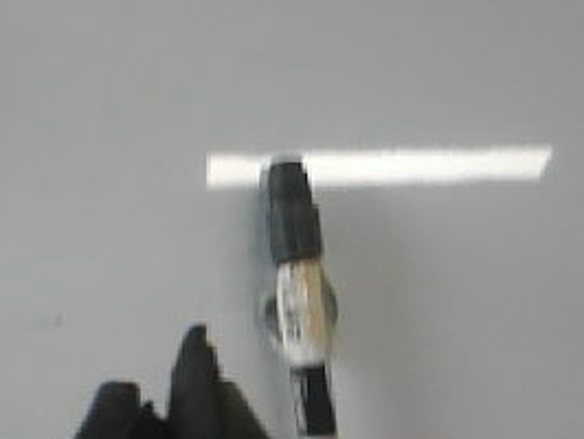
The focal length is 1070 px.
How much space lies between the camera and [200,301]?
0.425 meters

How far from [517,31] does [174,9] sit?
5.45 inches

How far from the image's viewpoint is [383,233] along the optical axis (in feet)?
1.432

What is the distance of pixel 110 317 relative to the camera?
1.376ft

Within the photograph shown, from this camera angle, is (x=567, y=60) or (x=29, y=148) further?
(x=567, y=60)

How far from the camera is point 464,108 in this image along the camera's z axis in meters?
0.443

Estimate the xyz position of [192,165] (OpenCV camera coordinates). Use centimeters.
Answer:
(-4.0, -2.1, 42.7)

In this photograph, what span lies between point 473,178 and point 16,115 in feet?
0.604

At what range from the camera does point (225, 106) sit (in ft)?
1.410

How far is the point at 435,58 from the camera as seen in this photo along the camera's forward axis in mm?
443

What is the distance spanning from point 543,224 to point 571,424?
0.079 m

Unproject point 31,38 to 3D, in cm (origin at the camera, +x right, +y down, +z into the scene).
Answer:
(-10.3, -7.2, 42.0)

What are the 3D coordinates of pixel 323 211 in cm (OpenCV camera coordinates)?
(1.3, -0.3, 43.4)

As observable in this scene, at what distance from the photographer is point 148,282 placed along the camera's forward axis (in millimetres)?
422

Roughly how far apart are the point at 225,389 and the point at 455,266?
13.04 inches

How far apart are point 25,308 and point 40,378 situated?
0.028 metres

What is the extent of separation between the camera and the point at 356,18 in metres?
0.439

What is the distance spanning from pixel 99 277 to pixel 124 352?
31mm

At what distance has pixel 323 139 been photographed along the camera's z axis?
0.435 m

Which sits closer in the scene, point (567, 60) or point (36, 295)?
point (36, 295)
